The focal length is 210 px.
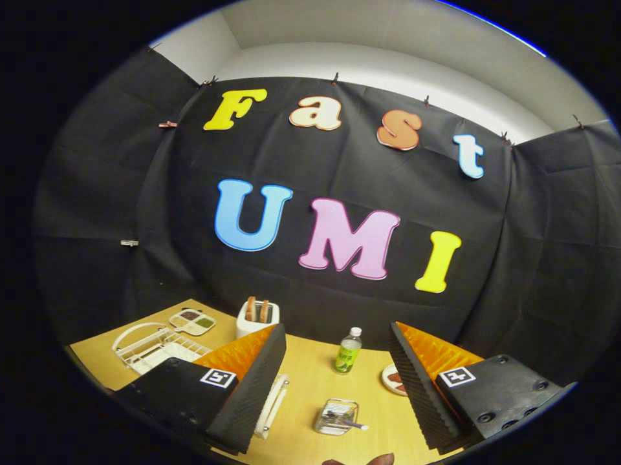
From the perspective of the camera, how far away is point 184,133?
870mm

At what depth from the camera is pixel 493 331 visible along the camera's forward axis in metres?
0.636

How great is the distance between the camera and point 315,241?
2.590ft

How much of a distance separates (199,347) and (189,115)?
126.8cm

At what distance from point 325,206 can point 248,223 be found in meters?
0.311

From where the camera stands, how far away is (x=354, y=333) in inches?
19.60

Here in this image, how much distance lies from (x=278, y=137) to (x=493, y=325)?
1.435 m

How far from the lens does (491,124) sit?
2.422 ft

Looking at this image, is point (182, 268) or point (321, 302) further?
point (182, 268)

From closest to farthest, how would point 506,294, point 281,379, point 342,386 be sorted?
point 281,379
point 342,386
point 506,294

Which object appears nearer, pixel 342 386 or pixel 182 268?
pixel 342 386

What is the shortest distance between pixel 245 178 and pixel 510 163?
1373 millimetres

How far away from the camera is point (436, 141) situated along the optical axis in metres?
0.760

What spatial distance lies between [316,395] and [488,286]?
0.918 metres

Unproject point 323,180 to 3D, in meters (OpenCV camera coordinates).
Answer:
(0.044, -0.231, 0.797)

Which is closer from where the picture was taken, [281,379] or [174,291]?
[281,379]

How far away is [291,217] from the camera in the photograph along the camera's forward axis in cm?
80.2

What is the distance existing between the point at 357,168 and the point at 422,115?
49.6 centimetres

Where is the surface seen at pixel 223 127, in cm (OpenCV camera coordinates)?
(-44.5, -58.3, 85.2)

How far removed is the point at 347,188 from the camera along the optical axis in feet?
2.584

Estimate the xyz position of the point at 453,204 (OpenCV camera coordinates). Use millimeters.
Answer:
(603, -147, 749)

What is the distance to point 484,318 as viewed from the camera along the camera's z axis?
2.222 feet

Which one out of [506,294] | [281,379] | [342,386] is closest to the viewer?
[281,379]
